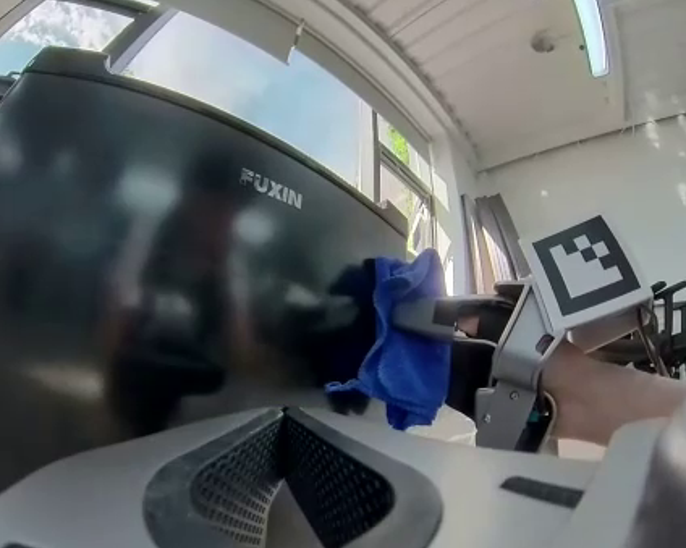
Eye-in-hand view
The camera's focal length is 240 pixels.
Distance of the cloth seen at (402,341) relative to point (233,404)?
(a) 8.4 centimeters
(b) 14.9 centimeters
(b) 14.9 centimeters
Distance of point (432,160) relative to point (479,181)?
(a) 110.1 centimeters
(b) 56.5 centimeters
(a) 110.1 centimeters
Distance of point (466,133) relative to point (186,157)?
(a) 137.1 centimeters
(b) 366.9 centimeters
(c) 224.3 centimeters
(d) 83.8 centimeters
(b) 366.9 centimeters
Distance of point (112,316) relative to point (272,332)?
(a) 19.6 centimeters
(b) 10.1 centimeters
(b) 10.1 centimeters
